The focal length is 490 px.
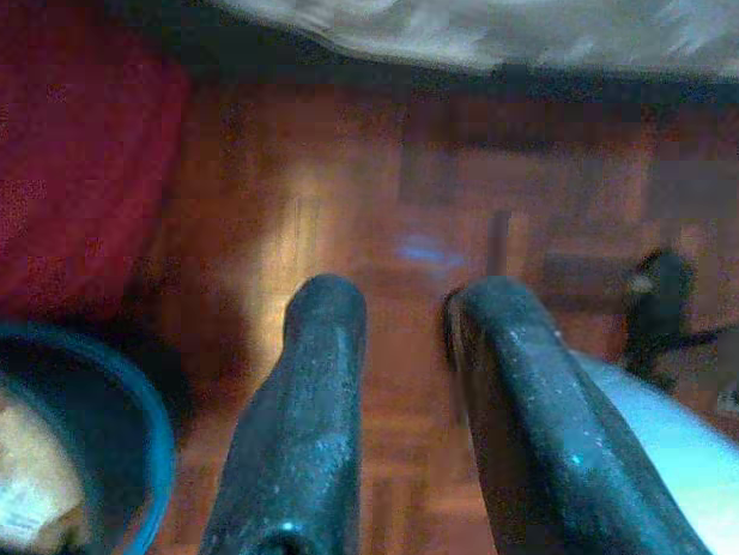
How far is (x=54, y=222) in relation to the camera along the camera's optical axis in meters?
0.428

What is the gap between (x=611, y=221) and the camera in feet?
2.052

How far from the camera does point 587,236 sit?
624 mm

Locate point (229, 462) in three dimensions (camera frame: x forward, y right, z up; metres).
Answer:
(0.062, -0.018, -0.024)

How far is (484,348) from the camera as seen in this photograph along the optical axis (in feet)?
0.262

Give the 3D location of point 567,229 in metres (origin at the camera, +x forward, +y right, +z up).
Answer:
(0.622, 0.258, 0.063)

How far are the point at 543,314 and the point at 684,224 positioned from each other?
0.680 meters

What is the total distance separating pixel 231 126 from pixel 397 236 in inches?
9.62

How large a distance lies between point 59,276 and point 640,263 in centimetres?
67.7

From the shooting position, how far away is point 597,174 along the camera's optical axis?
2.037 ft

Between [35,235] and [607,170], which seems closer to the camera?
[35,235]

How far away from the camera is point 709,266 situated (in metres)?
0.636

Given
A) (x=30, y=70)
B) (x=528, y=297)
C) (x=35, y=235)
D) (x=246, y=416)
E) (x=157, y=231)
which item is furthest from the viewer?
(x=157, y=231)

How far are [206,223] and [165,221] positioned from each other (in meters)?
0.049

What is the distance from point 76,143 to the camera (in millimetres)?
417

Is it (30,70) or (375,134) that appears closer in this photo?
(30,70)

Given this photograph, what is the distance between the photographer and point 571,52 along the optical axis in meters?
0.405
